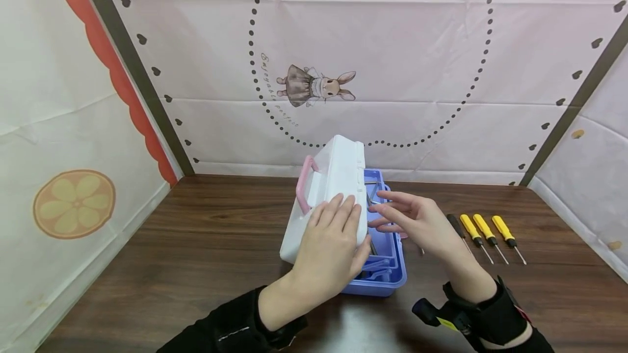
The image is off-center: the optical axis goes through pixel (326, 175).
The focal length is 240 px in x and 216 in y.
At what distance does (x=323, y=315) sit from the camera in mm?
406

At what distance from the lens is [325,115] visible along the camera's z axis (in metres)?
0.576

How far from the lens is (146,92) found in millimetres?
536

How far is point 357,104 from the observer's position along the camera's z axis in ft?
1.839

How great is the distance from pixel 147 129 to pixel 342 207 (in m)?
0.532

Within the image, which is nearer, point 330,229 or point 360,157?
point 330,229

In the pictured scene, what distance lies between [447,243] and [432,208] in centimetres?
4.8

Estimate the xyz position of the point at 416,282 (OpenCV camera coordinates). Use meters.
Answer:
(0.168, 0.220, 0.444)

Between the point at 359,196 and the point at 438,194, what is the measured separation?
40.2cm

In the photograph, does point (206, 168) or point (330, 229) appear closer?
point (330, 229)

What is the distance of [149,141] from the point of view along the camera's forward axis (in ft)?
1.868

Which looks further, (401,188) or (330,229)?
(401,188)

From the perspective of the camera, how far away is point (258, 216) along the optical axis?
1.890 ft

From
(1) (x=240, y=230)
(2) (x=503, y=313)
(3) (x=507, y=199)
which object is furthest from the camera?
(3) (x=507, y=199)

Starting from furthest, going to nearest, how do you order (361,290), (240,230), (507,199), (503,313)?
(507,199) → (240,230) → (361,290) → (503,313)

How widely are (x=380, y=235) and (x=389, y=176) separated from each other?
30.8 cm

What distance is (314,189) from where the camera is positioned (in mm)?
403

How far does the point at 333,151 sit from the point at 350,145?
50mm

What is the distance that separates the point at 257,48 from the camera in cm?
47.3

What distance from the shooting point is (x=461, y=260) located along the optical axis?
266mm

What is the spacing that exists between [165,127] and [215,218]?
0.285m

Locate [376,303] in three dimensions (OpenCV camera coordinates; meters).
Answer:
(0.089, 0.249, 0.421)

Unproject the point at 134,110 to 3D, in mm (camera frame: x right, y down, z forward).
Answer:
(-415, -161, 517)
